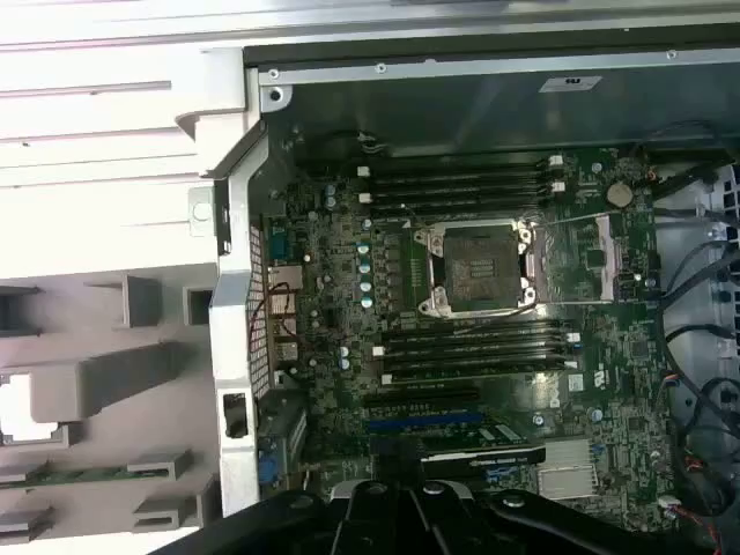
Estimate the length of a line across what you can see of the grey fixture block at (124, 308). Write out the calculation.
Real size: about 3.6 cm
Edges: (124, 278), (124, 327)
Apparent size = 327 - 278 = 49 px
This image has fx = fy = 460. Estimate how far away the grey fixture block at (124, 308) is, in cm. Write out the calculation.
Depth = focal length * real size / apparent size = 460 * 3.6 / 49 = 33.8 cm
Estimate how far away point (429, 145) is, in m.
0.34
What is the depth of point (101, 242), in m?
0.37
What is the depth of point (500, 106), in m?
0.28
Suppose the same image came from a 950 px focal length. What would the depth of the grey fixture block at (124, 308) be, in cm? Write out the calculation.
Depth = focal length * real size / apparent size = 950 * 3.6 / 49 = 69.8 cm
